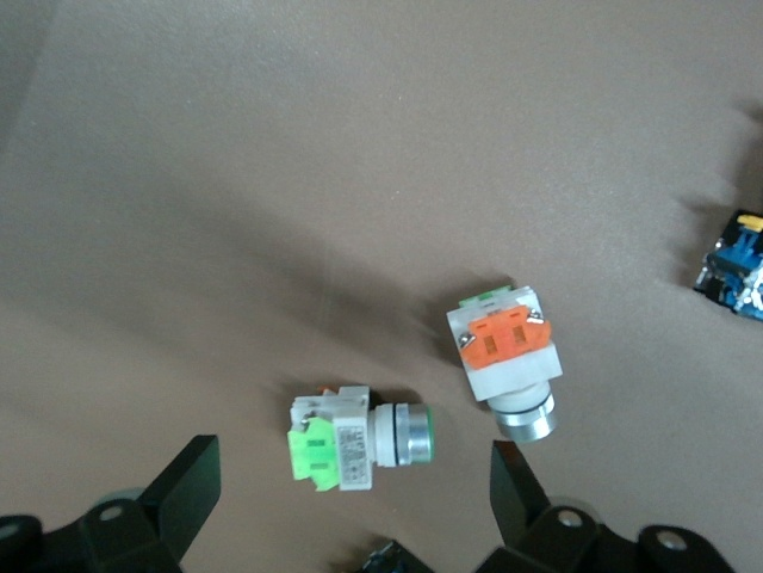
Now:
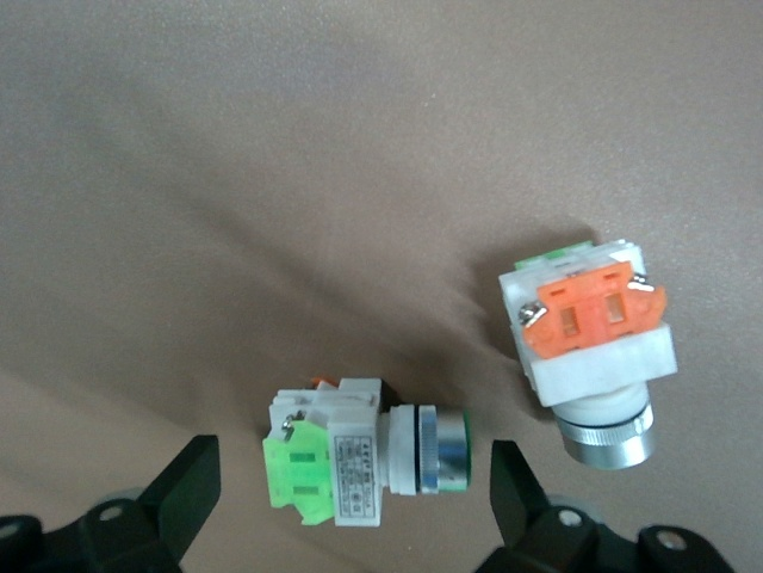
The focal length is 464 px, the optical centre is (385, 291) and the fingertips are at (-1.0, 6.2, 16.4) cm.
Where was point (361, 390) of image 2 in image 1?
[355, 395]
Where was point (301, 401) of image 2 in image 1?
[312, 404]
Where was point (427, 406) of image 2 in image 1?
[402, 404]
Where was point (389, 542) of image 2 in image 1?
[378, 500]
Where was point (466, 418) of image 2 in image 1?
[428, 411]
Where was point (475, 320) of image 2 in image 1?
[432, 342]
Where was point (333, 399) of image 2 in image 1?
[335, 402]
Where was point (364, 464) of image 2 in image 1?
[358, 445]
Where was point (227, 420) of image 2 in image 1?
[258, 419]
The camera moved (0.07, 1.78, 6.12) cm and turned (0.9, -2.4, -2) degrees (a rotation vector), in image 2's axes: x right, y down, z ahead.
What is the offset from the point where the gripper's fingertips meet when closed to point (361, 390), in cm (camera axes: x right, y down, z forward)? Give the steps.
Match in image 1: (355, 395)
Lens distortion: small, but the point shifts too little to triangulate reliably
Estimated depth ~ 15.2 cm
Right of the camera = (x - centre x) * depth / focal length = (361 - 385) * 15.2 / 464 = -0.8 cm
Down from the camera = (y - centre y) * depth / focal length = (390 - 291) * 15.2 / 464 = 3.2 cm
From the fingertips = (right, down, depth) - fingertips = (-0.8, 3.2, 15.2) - (-1.0, 6.2, 16.4) = (0.2, -3.0, -1.2) cm
Would closing now pinch that exact spot? no
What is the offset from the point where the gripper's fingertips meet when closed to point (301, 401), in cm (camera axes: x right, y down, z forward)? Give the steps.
Match in image 1: (312, 404)
Lens distortion: small
Corrected for the turn = (312, 404) rotated by (-0.9, 2.4, 2) degrees = (328, 409)
Disparity in x = 328 - 301 = 27 px
Pixels from centre = 328 - 385 = -57 px
Depth = (focal length * move right - pixels from centre * move ahead) / disparity = (464 * 0.07 - (-57) * 6.12) / 27 = (32.48 - (-348.84)) / 27 = 381.32 / 27 = 14.1 cm
Right of the camera = (x - centre x) * depth / focal length = (301 - 385) * 14.1 / 464 = -2.6 cm
Down from the camera = (y - centre y) * depth / focal length = (401 - 291) * 14.1 / 464 = 3.3 cm
From the fingertips = (right, down, depth) - fingertips = (-2.6, 3.3, 14.1) - (-1.0, 6.2, 16.4) = (-1.6, -2.9, -2.3) cm
Would closing now pinch that exact spot? no
